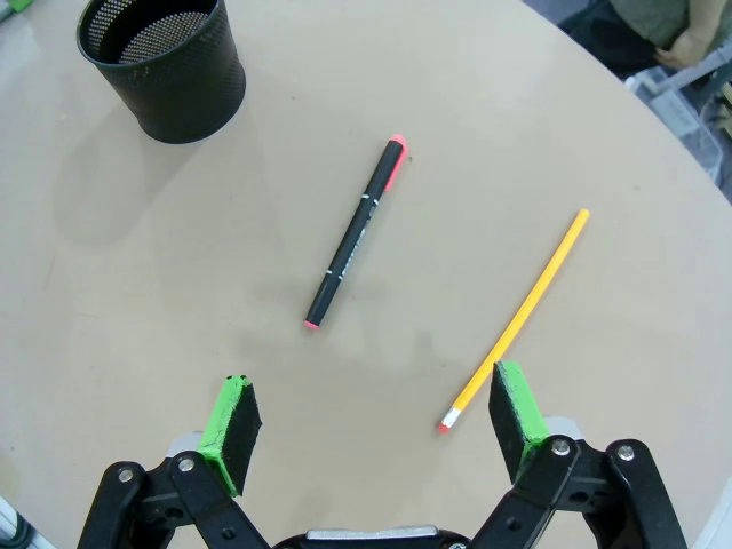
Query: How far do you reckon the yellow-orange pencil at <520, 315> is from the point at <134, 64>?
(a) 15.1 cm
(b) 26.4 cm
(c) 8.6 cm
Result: (b)
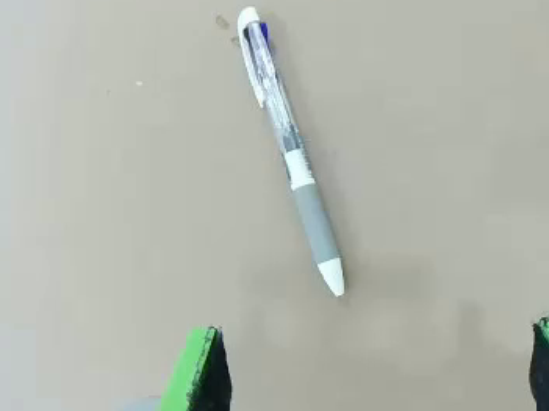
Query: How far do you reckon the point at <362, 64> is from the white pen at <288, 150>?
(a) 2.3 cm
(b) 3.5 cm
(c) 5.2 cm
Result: (c)
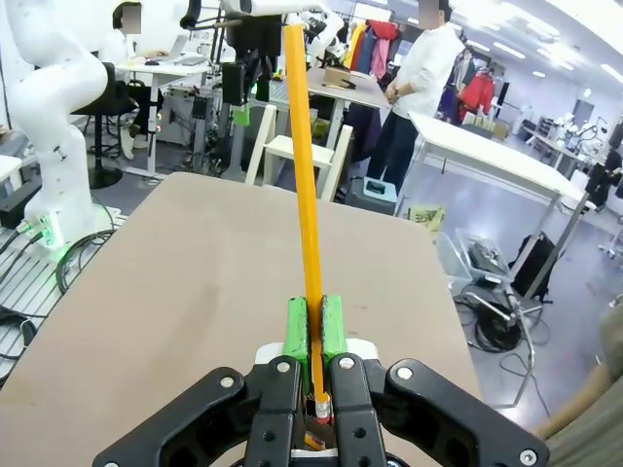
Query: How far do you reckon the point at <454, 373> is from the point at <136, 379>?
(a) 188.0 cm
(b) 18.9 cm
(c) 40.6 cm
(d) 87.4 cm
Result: (c)
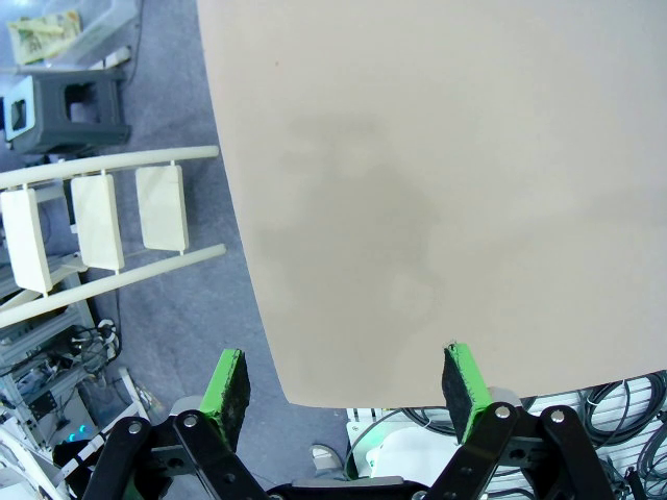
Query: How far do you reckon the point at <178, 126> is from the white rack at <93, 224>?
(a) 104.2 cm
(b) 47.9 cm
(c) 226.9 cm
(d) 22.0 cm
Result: (b)
